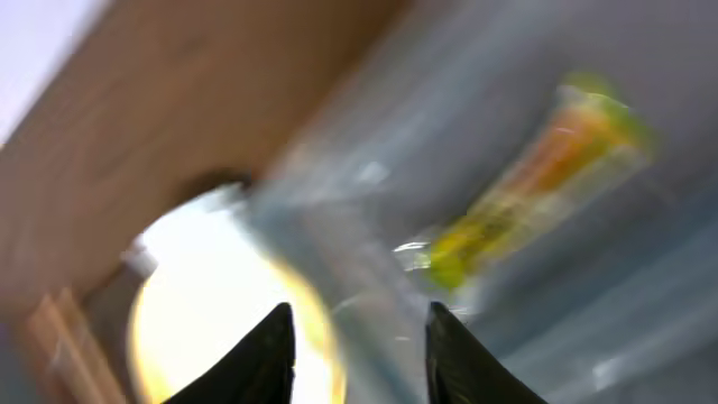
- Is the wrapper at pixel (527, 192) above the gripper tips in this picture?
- Yes.
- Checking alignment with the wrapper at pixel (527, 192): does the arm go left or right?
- Right.
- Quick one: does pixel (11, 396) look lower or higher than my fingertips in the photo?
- Lower.
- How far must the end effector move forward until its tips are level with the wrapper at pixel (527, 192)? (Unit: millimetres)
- Approximately 124 millimetres.
